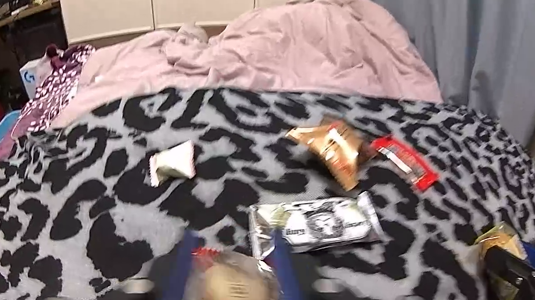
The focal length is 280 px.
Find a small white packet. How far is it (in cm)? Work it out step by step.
Location: (174, 164)
Endpoints: (169, 148), (175, 178)
Size in the image = √((175 - 169)² + (178 - 148)²) = 31 px
True size ≈ 2.5 cm
Depth = focal length × true size / size in the image = 280 × 2.5 / 31 = 22.6 cm
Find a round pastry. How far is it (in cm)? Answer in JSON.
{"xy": [234, 291], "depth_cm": 10.0}
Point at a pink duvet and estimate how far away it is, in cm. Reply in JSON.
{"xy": [302, 56], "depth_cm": 73.7}
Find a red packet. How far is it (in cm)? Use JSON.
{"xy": [405, 164], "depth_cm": 22.2}
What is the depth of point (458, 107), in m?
0.321
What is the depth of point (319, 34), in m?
0.719
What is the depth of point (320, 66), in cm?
69.9
